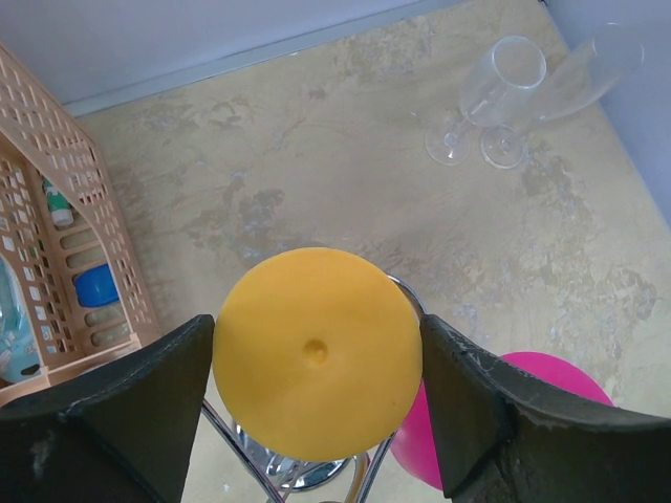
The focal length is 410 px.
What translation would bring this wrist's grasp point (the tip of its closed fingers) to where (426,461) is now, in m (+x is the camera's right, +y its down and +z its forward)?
(0.059, 0.098, 0.093)

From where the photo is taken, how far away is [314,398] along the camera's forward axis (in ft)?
0.450

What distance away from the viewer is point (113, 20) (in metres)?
0.442

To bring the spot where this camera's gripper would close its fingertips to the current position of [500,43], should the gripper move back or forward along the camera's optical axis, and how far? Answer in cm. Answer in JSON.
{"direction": "forward", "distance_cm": 25.0}

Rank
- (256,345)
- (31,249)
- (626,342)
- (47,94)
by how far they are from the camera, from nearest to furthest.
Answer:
(256,345), (47,94), (31,249), (626,342)

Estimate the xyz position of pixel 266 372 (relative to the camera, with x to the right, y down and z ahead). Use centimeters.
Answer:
(-2.5, 4.0, 13.9)

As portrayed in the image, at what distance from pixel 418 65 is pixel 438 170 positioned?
162mm

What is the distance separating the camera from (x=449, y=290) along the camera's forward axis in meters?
0.530

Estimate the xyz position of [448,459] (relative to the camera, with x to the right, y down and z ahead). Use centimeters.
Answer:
(2.9, 5.5, 10.8)

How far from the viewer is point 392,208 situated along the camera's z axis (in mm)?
541

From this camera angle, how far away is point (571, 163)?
59.5cm

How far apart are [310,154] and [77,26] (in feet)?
0.944

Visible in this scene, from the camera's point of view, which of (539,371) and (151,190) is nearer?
(539,371)

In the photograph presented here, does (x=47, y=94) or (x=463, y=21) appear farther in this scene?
(x=463, y=21)

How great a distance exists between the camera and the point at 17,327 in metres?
0.415

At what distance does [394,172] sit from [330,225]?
117 millimetres

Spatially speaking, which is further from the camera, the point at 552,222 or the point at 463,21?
the point at 463,21

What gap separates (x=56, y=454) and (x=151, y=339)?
39.5 cm

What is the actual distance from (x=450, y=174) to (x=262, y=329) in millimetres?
478

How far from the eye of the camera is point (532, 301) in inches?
21.44

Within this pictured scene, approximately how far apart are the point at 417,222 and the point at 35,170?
47.3 centimetres

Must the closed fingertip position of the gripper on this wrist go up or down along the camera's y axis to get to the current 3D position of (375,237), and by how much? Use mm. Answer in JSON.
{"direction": "up", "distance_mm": 48}

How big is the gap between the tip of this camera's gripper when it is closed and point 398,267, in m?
0.387

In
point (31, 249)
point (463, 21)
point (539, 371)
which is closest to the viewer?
point (539, 371)

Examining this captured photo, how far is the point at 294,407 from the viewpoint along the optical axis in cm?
13.7

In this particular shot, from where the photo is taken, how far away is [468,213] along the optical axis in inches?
21.86

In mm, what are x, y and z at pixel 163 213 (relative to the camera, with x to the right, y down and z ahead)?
(-217, -51, 495)
